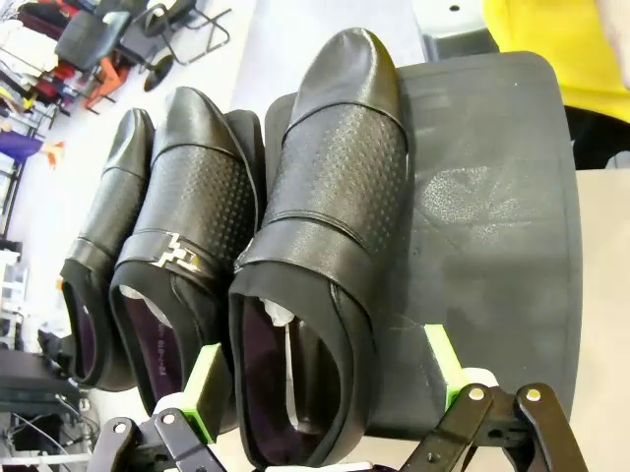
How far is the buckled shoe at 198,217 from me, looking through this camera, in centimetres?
The camera is 22.2 cm from the buckled shoe at 198,217.
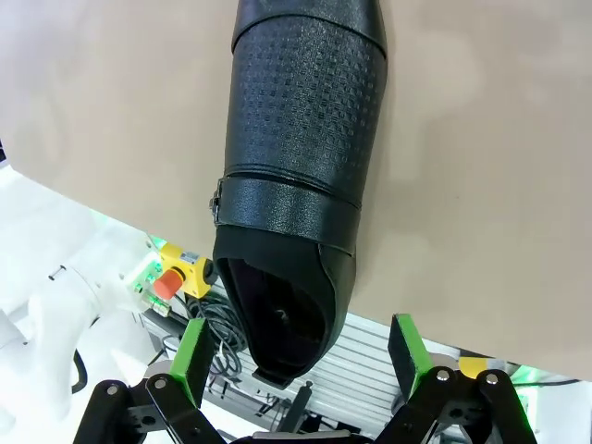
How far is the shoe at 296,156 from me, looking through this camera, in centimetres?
The camera is 13.9 cm from the shoe at 296,156.
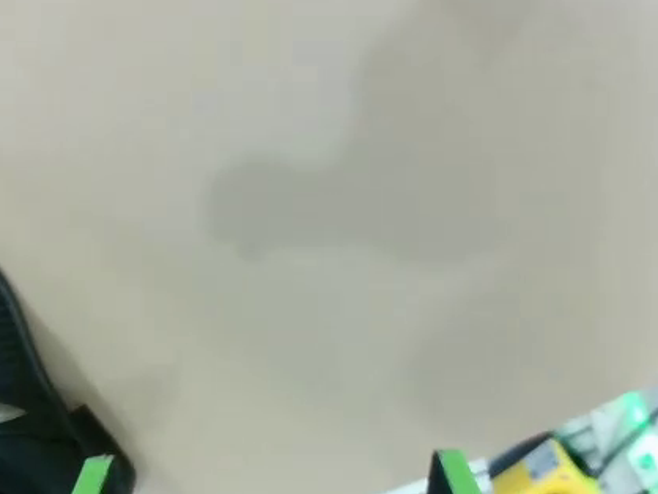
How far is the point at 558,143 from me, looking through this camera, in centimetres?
The camera is 24.1 cm from the point at 558,143.
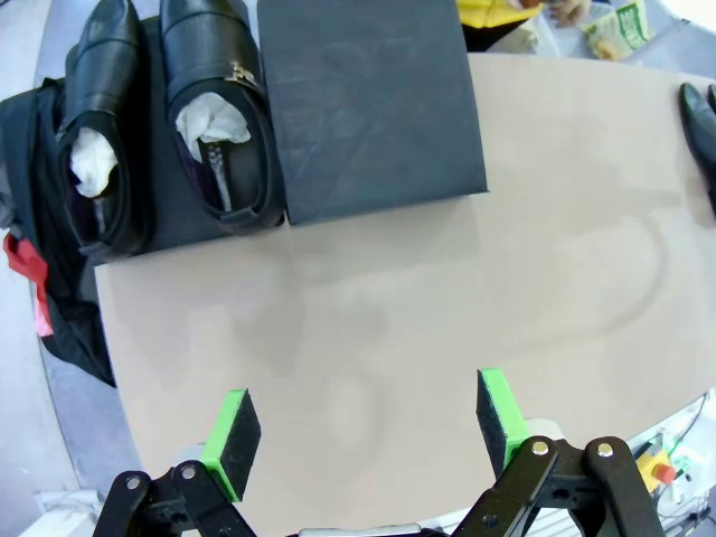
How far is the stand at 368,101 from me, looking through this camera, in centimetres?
The camera is 38.1 cm from the stand at 368,101.
